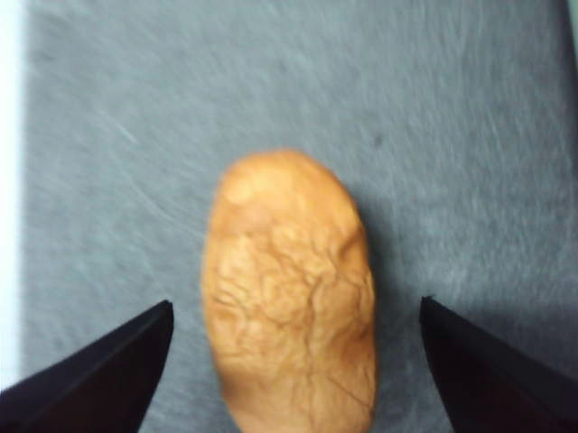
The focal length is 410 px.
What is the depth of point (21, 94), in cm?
17.0
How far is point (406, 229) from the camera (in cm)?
15.9
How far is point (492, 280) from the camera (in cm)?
15.6
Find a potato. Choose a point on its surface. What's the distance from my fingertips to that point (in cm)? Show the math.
Where the fingertips would meet: at (299, 312), depth ≈ 12.3 cm
Potato: at (289, 298), depth ≈ 11.2 cm
Ahead = object depth - fingertip depth = 11.2 - 12.3 = -1.1 cm
Right of the fingertips ≈ -0.3 cm
Down from the fingertips ≈ -0.7 cm
Distance = sqrt(ahead^2 + right^2 + down^2) = sqrt((-1.1)^2 + (-0.3)^2 + (-0.7)^2) = 1.3 cm
